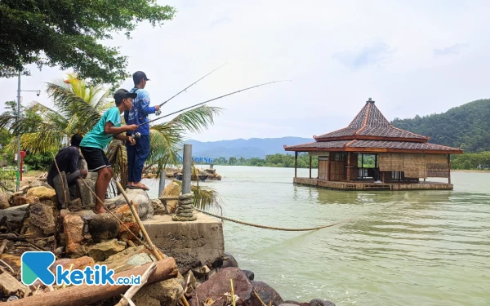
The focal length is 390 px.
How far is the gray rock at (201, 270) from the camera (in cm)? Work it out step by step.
Endpoints: (193, 274), (210, 269)
Actual span ≈ 20.3 cm
Apparent span = sqrt((210 - 193)^2 + (274 - 269)^2) = 18 px
Distance from the camera = focal length * actual span / apparent span = 390 * 20.3 / 18 = 439.8 cm
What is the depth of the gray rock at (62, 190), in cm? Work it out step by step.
Endpoints: (58, 173), (65, 208)
Actual span ≈ 37.2 cm
Apparent span = sqrt((65 - 58)^2 + (208 - 173)^2) = 36 px
Distance from the camera = focal length * actual span / apparent span = 390 * 37.2 / 36 = 403.0 cm
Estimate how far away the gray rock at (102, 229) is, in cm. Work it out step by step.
Endpoints: (88, 228), (120, 228)
Actual span ≈ 30.0 cm
Apparent span = 120 - 88 = 32 px
Distance from the camera = focal length * actual span / apparent span = 390 * 30.0 / 32 = 365.6 cm
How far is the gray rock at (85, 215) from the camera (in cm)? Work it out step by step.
Endpoints: (76, 215), (98, 215)
Actual span ≈ 20.9 cm
Apparent span = 98 - 76 = 22 px
Distance from the camera = focal length * actual span / apparent span = 390 * 20.9 / 22 = 370.5 cm
